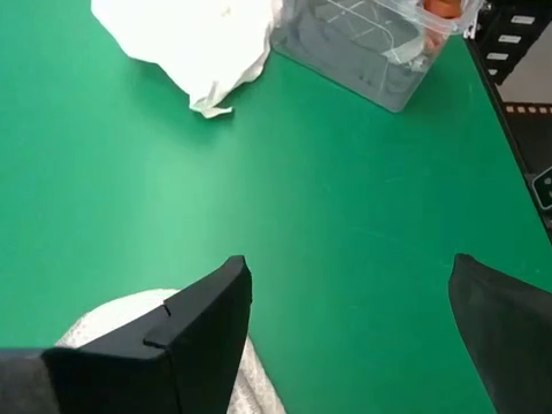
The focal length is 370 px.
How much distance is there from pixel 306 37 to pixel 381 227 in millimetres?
261

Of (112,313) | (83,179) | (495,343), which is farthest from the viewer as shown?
(83,179)

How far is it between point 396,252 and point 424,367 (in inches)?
4.54

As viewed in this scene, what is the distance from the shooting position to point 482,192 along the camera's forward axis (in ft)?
1.424

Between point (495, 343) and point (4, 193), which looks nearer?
point (495, 343)

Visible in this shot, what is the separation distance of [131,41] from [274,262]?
287mm

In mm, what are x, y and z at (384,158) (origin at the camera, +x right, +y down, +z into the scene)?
(134, -60, 447)

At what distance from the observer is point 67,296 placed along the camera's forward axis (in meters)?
0.344

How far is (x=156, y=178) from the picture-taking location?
0.409m

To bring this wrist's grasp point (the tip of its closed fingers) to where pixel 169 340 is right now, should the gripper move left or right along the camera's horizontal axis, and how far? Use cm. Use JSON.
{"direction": "left", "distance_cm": 3.9}

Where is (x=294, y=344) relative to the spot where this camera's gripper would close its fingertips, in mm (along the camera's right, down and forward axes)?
(-4, 104, 227)

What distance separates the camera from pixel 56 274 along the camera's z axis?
35.3 centimetres

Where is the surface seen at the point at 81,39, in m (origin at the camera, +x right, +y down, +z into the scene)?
(-0.245, -0.212, 0.499)

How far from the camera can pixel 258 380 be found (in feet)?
1.017

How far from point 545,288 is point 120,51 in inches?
22.95

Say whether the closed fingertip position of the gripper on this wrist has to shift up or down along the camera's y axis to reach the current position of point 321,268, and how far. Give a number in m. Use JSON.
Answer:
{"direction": "down", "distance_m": 0.042}

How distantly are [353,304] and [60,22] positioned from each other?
1.669ft

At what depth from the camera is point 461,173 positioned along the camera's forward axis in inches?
17.57

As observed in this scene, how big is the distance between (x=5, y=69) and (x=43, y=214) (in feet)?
0.676

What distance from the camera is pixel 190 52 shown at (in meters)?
0.421

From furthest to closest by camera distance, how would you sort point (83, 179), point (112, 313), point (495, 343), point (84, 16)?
point (84, 16), point (83, 179), point (112, 313), point (495, 343)

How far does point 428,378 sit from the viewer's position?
0.327 m

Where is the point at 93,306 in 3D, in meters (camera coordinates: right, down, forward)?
(-0.158, 0.087, 0.341)

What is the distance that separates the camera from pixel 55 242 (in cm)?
36.8

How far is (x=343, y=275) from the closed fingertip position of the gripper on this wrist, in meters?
0.271

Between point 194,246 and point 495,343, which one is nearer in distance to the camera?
point 495,343

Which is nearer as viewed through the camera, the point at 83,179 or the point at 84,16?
the point at 83,179
